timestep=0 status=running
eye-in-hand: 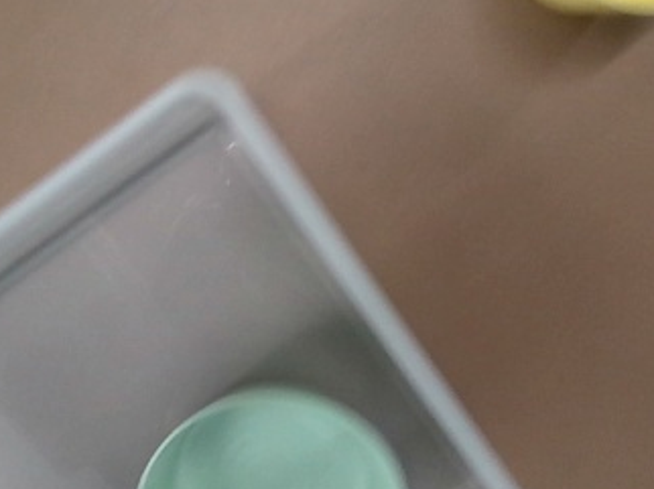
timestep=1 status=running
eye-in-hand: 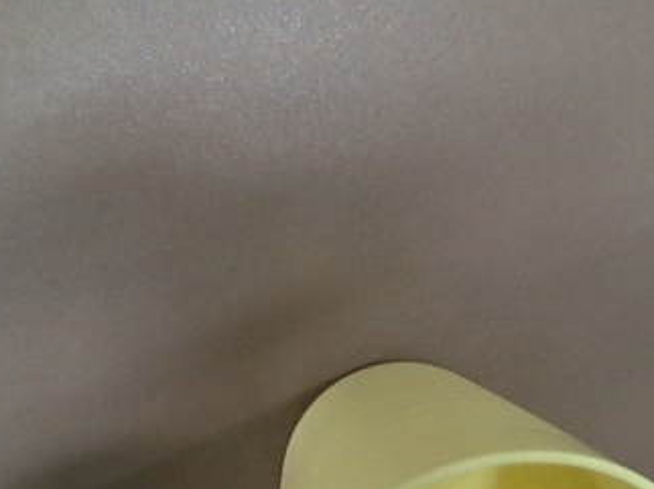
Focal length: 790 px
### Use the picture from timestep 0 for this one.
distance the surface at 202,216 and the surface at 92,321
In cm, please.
7.5

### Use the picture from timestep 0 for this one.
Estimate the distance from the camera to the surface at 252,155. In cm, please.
36.4

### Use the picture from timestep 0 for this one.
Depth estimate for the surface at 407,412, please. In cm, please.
39.3

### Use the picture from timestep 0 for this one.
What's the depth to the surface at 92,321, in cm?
37.6

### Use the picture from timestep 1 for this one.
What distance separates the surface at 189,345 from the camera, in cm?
19.4

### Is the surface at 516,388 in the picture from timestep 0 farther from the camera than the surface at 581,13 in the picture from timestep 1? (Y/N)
Y

